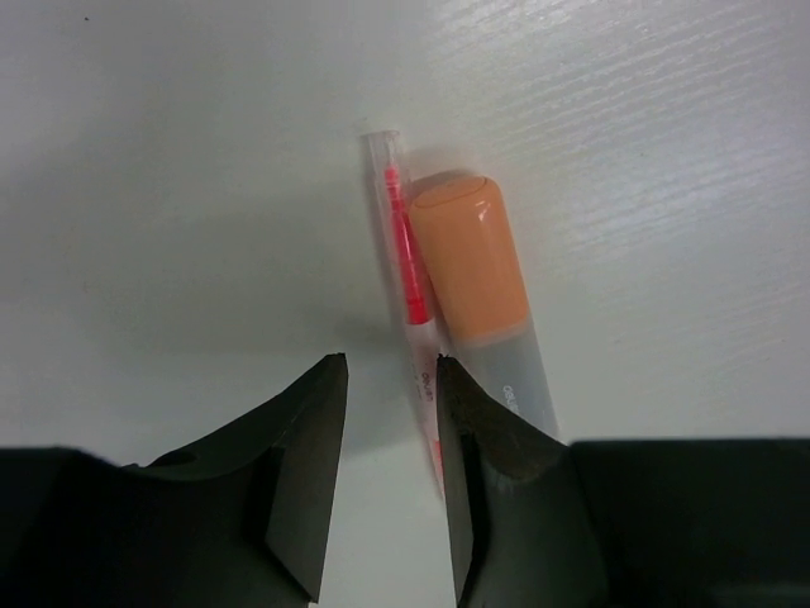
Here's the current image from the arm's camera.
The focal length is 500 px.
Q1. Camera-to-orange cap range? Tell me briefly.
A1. Its depth is about 12.2cm.

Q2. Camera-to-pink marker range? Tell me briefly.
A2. Its depth is about 12.9cm.

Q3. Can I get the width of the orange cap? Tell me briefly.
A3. That'd be about 2.3cm.

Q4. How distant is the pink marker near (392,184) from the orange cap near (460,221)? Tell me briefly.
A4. Estimated: 2.1cm.

